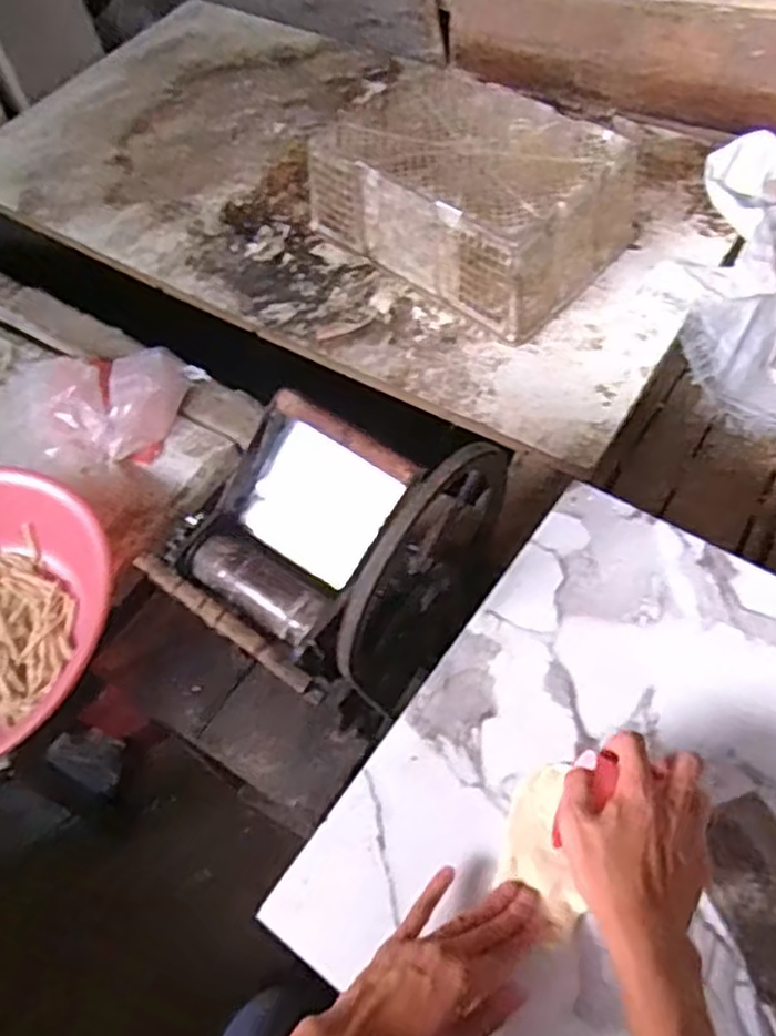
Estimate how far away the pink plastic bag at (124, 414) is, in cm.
121.8
